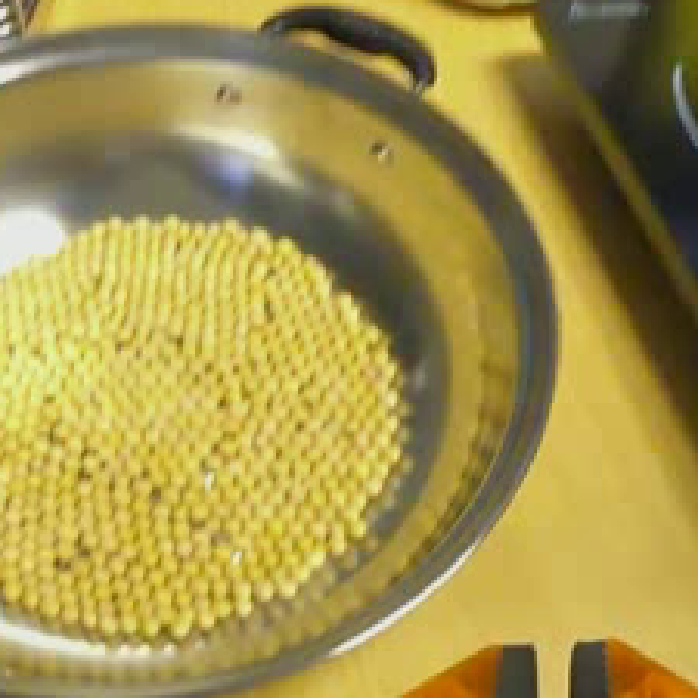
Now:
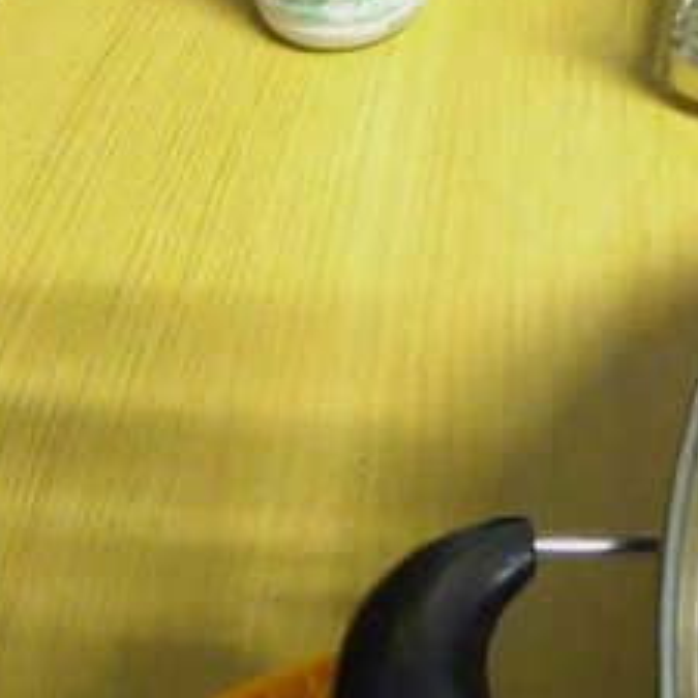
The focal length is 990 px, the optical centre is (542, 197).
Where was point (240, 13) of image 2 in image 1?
out of view
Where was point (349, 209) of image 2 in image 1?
out of view
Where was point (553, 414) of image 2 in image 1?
out of view
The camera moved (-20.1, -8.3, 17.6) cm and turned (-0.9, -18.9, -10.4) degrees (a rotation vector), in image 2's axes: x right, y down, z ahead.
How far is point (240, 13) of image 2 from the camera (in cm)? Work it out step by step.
Match in image 1: out of view, so can't triangulate
Depth by eye: about 34.6 cm
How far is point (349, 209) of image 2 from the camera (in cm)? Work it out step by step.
Match in image 1: out of view, so can't triangulate
Depth by eye: about 28.4 cm
